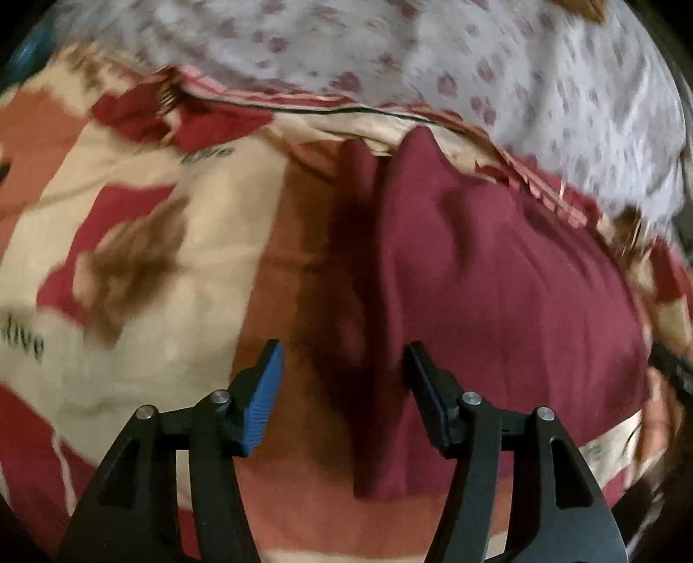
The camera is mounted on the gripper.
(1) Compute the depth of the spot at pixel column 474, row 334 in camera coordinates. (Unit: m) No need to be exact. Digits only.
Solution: 0.13
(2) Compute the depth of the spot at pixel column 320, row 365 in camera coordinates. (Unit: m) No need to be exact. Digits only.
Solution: 0.13
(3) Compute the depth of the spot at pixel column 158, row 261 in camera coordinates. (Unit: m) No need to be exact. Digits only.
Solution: 0.13
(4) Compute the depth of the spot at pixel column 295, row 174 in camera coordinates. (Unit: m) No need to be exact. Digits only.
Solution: 0.20
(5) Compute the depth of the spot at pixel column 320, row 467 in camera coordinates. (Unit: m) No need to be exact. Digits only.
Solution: 0.11
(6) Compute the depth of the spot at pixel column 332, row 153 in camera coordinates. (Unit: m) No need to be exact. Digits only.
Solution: 0.22
